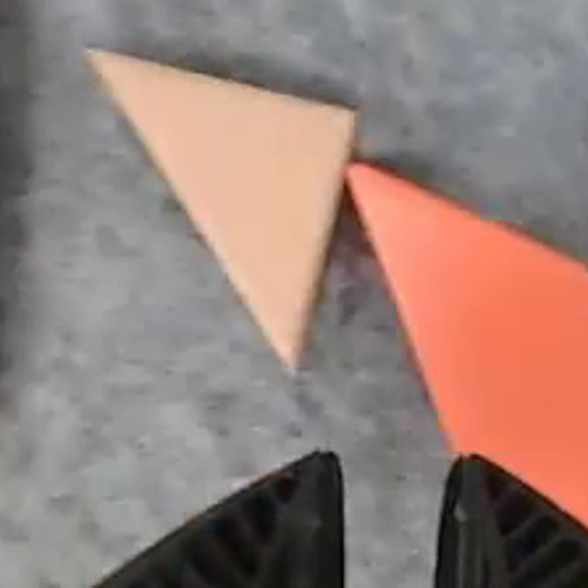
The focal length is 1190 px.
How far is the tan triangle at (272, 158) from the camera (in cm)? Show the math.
Actual size ≈ 2.4 cm
Opposite edges: (189, 213), (348, 110)
Size in the image = sqrt((348 - 189)^2 + (213 - 110)^2) = 189 px
Distance = focal length * actual size / size in the image = 1190 * 2.4 / 189 = 15.1 cm
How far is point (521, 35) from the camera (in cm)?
15.9
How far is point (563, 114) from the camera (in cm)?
16.0
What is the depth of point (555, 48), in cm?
15.9
